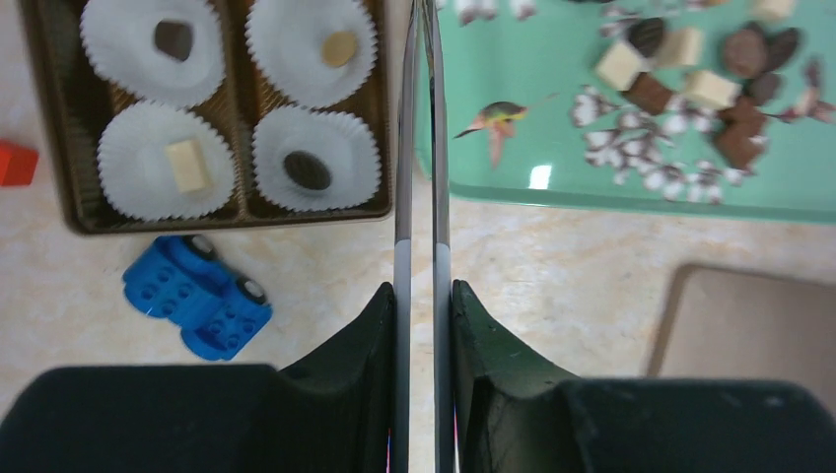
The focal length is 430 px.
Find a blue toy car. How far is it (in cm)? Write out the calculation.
Position in the image: (197, 297)
Edge pixels: (145, 250), (247, 341)
Size in the image = √((247 − 145)² + (341 − 250)²) = 137 px
True size ≈ 9.3 cm
Distance from the camera = focal length × true size / size in the image = 430 × 9.3 / 137 = 29.2 cm
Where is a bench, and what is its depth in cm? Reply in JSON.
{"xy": [552, 256], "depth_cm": 35.4}
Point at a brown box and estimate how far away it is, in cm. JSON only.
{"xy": [60, 148], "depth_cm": 24.4}
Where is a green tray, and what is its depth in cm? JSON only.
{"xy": [592, 148], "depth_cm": 33.9}
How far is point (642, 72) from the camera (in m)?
0.319
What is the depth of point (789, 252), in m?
0.383
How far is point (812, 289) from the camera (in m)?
0.392
